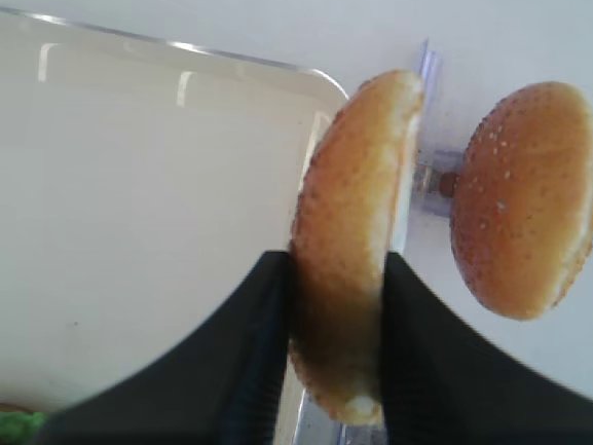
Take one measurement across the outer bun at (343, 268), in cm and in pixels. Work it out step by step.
Real span ≈ 7.6 cm
Edge pixels: (325, 409), (368, 82)
Span in the image = √((368 - 325)² + (409 - 82)²) = 330 px
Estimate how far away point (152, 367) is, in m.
0.072
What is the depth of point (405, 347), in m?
0.083
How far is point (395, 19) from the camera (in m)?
0.252
